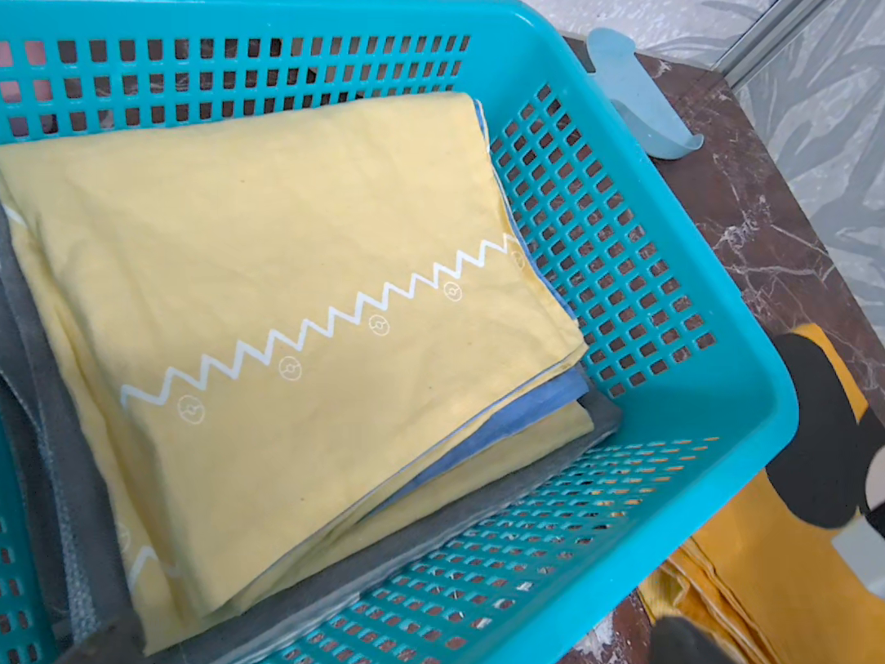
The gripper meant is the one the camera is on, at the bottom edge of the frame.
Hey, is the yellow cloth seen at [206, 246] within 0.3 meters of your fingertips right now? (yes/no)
yes
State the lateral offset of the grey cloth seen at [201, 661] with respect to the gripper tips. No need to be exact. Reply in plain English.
Around 0.07 meters left.
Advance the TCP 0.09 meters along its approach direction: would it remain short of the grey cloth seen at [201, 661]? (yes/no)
no
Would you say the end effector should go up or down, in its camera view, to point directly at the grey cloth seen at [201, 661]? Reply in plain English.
In the picture, down.
